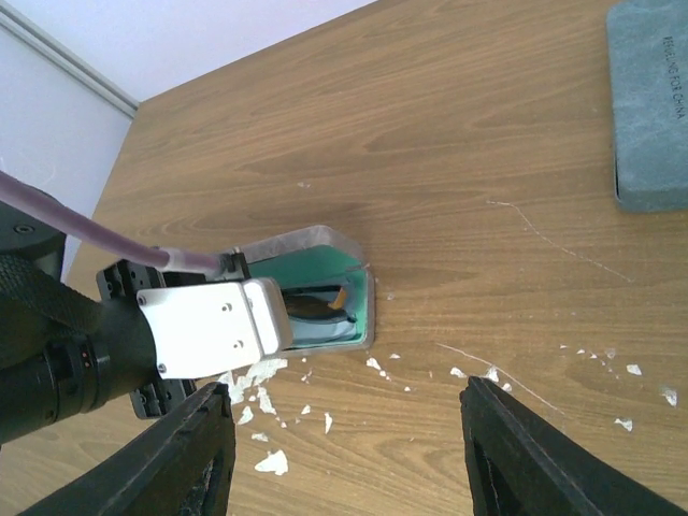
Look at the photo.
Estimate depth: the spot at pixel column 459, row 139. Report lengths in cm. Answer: 37.1 cm
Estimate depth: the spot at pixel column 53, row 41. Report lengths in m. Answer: 0.692 m
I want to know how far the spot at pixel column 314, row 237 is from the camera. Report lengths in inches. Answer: 11.9 in
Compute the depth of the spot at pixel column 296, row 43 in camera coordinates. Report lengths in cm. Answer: 58.1 cm
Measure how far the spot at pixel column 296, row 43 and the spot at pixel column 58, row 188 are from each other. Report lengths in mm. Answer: 475 mm
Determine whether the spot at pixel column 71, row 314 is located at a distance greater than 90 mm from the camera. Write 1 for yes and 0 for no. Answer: 1
